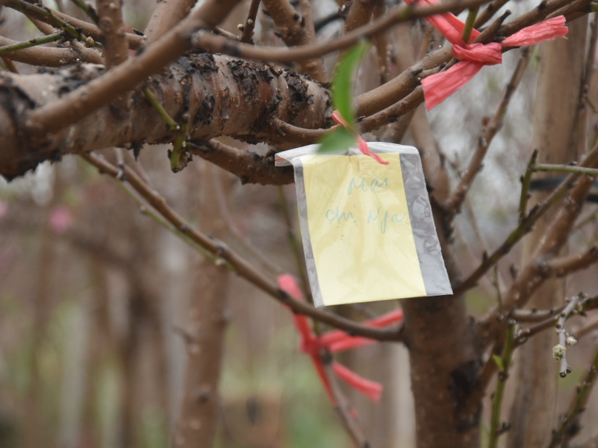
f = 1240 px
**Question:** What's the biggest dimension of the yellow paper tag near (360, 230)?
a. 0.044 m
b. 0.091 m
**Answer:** b

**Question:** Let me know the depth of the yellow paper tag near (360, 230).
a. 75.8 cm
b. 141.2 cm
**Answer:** a

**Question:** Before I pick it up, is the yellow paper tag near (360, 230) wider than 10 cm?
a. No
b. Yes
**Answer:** a

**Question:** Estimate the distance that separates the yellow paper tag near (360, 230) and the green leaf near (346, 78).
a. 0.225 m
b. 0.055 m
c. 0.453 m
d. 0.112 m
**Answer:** a

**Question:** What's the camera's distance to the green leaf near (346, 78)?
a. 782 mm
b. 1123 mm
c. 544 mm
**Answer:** c

